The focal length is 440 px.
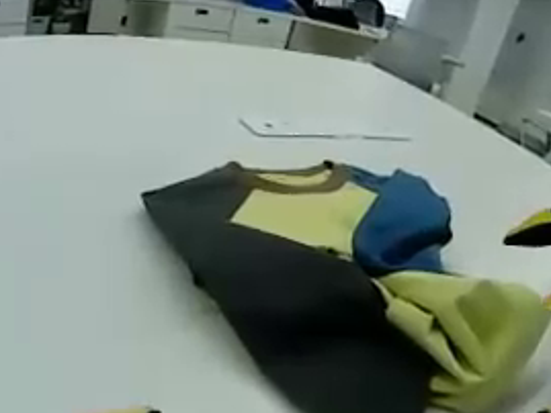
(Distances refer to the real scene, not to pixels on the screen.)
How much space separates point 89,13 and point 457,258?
4.902 meters

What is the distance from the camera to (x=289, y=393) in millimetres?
218

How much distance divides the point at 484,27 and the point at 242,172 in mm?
4579

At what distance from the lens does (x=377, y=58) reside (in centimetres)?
293.5

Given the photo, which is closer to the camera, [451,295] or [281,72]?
[451,295]

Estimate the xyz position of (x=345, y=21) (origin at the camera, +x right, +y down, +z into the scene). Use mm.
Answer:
(471, -1371, 2947)

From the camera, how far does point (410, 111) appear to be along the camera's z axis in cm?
89.6

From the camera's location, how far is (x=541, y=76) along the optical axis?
437.5cm

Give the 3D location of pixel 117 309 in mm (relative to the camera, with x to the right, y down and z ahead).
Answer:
(-97, 60, 245)

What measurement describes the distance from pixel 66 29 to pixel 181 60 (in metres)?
4.249

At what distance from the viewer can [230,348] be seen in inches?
9.42

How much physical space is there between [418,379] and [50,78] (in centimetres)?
63.8

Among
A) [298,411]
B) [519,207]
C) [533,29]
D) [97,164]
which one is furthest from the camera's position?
[533,29]

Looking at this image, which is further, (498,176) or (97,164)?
(498,176)

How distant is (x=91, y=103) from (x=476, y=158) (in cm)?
63.6

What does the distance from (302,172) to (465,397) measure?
0.973 feet

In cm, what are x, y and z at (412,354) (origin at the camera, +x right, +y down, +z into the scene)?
(8.2, 9.1, 24.2)

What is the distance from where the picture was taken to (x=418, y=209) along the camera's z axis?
0.345 m

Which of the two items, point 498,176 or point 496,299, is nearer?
point 496,299

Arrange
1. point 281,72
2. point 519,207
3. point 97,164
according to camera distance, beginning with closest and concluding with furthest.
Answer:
1. point 97,164
2. point 519,207
3. point 281,72

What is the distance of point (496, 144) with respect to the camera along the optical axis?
2.868 feet

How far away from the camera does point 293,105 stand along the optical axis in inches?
27.44

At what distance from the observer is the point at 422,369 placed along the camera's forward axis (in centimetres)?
23.4
